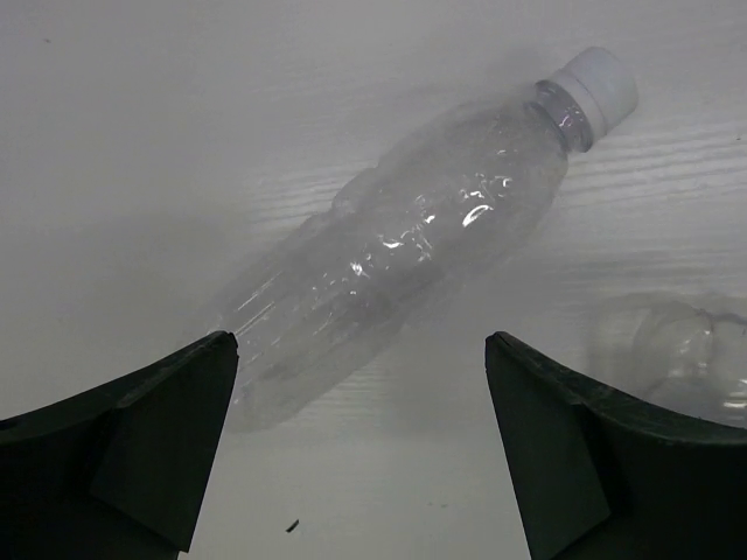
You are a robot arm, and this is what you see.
In the camera's view, which direction should the gripper travel to reach the cap at [600, 84], right or left?
Right.
Nudge the cap at [600, 84] a little rightward in the picture: are the bottle at [460, 191] and the cap at [600, 84] then closer together or further apart?
Further apart.
If this image were a map with north pointing down, which of the bottle at [460, 191] or the cap at [600, 84] would lie further north?
The bottle.
